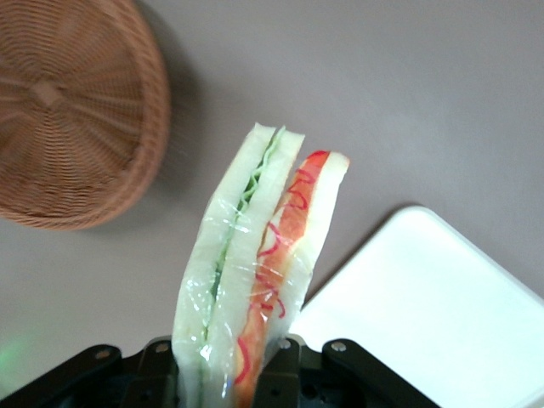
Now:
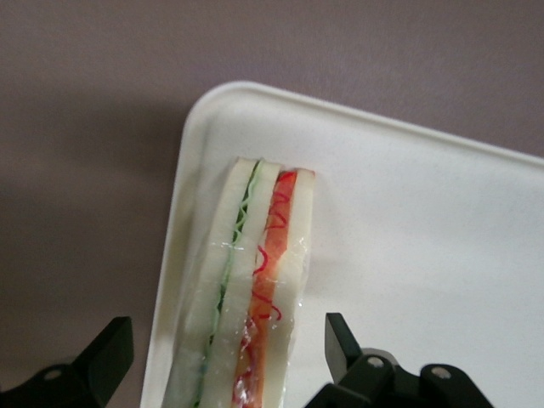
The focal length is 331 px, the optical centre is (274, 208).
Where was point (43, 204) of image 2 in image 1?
hidden
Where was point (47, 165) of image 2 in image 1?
hidden
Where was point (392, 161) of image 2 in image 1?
[469, 262]
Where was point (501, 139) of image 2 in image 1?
[521, 274]
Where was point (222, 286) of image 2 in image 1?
moved
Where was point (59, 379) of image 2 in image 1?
on the gripper
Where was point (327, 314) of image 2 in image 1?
on the gripper
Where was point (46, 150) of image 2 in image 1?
hidden
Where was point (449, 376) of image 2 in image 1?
on the gripper
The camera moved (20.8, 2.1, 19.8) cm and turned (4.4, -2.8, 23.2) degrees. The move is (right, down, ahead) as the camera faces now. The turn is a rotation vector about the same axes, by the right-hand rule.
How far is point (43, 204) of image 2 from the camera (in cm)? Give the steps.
Match in image 1: hidden, so can't triangulate
Depth ≈ 20.6 cm
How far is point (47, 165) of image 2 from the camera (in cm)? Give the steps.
Match in image 1: hidden, so can't triangulate
Depth ≈ 19.9 cm
